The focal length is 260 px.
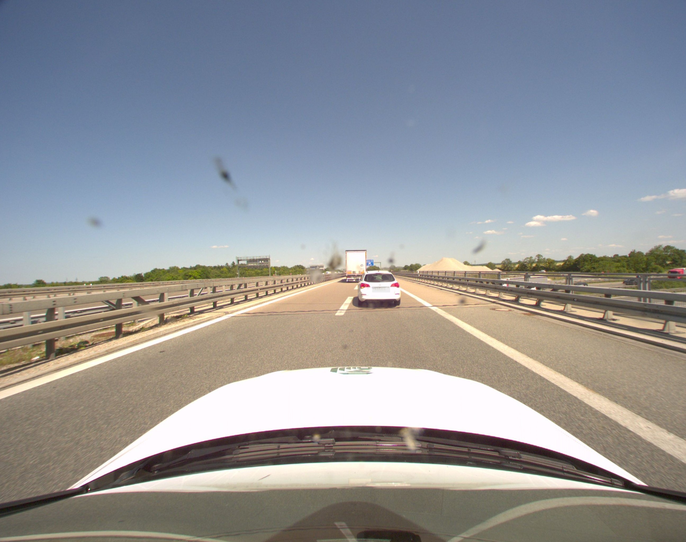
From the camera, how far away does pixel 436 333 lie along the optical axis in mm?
6004

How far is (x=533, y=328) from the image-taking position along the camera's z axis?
6325mm

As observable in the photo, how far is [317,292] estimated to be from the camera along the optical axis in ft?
58.8

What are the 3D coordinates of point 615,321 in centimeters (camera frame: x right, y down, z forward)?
(667, 127, 639)

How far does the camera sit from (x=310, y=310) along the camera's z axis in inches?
392

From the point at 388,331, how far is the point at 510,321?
3.73m

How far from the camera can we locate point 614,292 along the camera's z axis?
20.9 feet

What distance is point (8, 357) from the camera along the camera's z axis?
5.14 metres

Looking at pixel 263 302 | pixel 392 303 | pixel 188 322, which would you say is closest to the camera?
pixel 188 322

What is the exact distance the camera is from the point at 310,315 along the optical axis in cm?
856

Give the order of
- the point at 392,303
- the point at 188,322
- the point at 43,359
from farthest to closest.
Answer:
1. the point at 392,303
2. the point at 188,322
3. the point at 43,359

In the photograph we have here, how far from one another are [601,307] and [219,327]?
1003 centimetres

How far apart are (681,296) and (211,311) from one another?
12483mm

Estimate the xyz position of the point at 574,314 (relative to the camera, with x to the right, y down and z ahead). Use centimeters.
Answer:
(660, 128, 748)

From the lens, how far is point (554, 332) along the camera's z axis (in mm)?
5933

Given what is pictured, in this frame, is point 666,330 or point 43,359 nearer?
point 43,359

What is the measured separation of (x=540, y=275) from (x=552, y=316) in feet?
12.6

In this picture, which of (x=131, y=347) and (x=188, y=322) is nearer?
(x=131, y=347)

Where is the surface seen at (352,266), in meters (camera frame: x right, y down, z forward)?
(0.58, -0.41, 31.63)

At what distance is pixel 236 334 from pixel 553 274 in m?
11.4

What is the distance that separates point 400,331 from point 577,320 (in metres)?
4.73

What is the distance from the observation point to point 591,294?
830cm

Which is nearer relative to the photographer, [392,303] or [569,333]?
[569,333]
